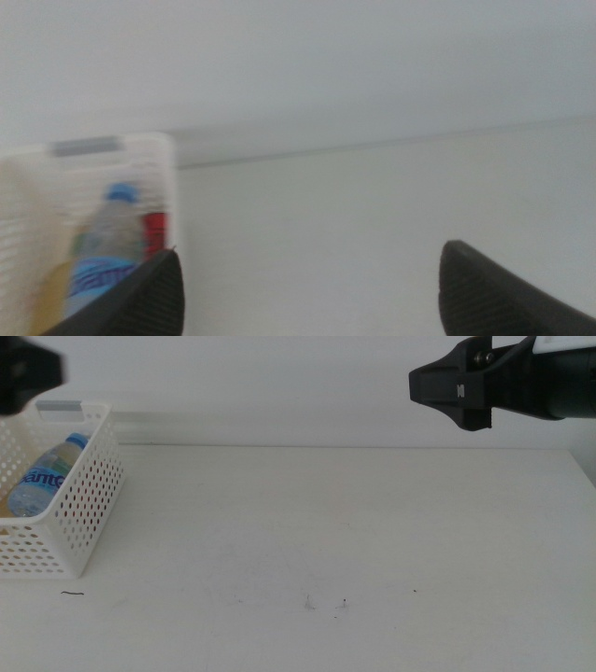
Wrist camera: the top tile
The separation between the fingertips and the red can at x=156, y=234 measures 44.1 cm.
